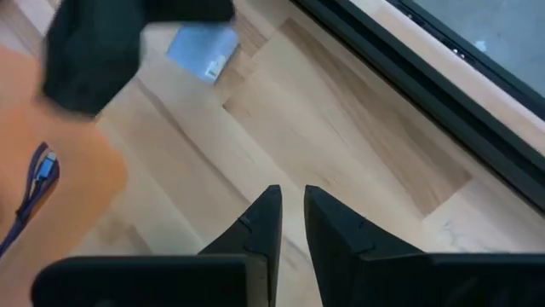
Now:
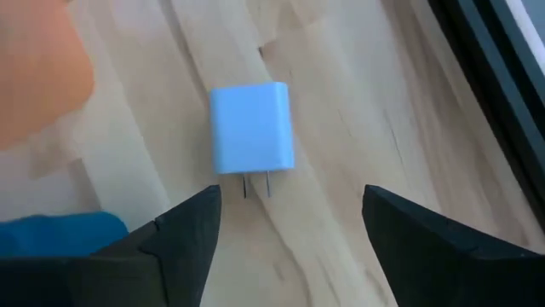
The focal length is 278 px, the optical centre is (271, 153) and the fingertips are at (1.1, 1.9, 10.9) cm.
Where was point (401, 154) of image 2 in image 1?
[345, 141]
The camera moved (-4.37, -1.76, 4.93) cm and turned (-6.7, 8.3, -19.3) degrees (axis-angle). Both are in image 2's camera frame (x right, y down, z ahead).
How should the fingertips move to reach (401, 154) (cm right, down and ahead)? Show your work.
Match in image 1: (345, 141)
Lens distortion: small
With the camera's turn undone = (345, 141) rotated by (6.7, -8.3, 19.3) degrees = (309, 128)
Shift in x = 309 - 401 = -92 px
Pixels from centre = 309 - 271 = 38 px
Depth = (focal length * move right - pixels from centre * move ahead) / shift = (278 * (-4.37) - 38 * 4.93) / (-92) = (-1214.86 - 187.34) / (-92) = -1402.2 / (-92) = 15.2 cm
Right of the camera = (x - centre x) * depth / focal length = (401 - 271) * 15.2 / 278 = 7.1 cm
Down from the camera = (y - centre y) * depth / focal length = (154 - 153) * 15.2 / 278 = 0.1 cm
Offset = (right, down, depth) - fingertips = (7.1, 0.1, 15.2) - (1.1, 1.9, 10.9) = (6.0, -1.8, 4.3) cm
Would closing now pinch that exact spot? no
